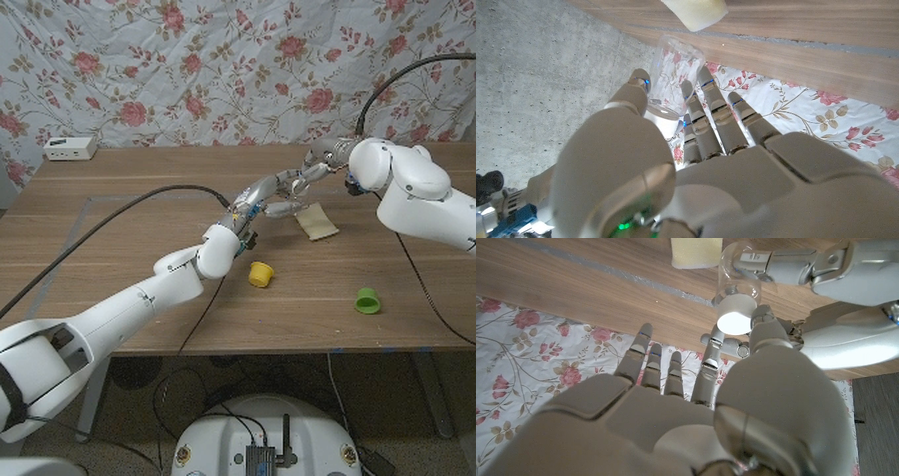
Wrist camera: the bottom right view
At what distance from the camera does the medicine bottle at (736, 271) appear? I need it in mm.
145mm.
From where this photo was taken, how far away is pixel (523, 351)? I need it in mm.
430mm.
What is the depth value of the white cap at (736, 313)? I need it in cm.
13.0cm.
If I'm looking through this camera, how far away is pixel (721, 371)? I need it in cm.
61.6cm.
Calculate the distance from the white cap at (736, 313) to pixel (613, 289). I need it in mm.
313mm.
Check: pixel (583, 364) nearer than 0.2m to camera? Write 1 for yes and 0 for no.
0
